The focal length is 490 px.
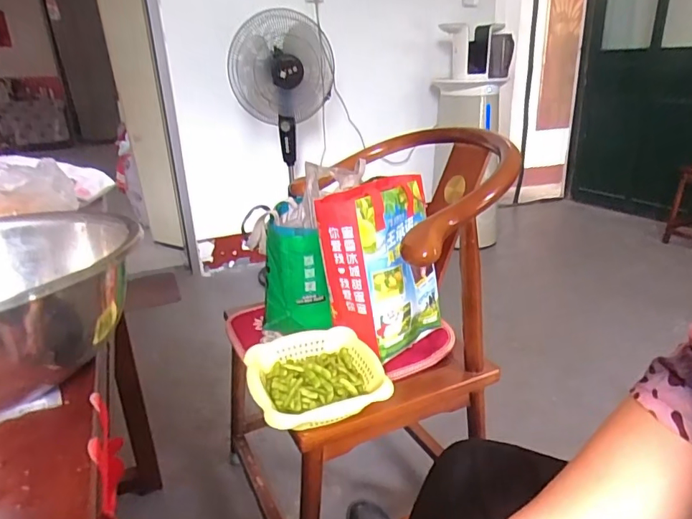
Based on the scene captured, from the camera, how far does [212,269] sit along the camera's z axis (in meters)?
2.48

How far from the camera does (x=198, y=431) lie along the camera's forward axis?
1.39 meters

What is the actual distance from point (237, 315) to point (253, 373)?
327mm

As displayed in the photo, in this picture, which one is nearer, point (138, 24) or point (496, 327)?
point (496, 327)

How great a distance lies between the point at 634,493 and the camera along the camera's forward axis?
32.8 cm

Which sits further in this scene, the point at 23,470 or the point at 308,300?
the point at 308,300

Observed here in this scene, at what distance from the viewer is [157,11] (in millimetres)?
2133

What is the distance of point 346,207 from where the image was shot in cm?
81.3

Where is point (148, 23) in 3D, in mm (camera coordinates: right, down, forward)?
(-878, -1058, 2261)

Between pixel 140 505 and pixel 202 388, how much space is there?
41.9 cm

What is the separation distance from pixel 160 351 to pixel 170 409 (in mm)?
290

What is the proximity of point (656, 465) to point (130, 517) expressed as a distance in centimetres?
116.6

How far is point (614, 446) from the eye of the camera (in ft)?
1.14

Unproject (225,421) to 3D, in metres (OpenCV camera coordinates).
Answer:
(-0.347, 0.473, 1.451)

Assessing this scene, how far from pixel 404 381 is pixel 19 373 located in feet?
2.13

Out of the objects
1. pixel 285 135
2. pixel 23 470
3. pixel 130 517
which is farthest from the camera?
pixel 285 135

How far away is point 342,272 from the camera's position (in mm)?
863

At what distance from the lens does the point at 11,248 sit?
50.2 cm

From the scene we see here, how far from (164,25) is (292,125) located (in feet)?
2.21

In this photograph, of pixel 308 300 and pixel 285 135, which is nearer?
pixel 308 300

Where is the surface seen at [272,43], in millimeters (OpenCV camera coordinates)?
(-276, -827, 1895)

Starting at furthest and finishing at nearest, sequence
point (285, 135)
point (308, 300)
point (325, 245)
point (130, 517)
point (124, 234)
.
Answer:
point (285, 135) > point (130, 517) > point (308, 300) > point (325, 245) > point (124, 234)

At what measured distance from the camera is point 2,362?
34.3cm
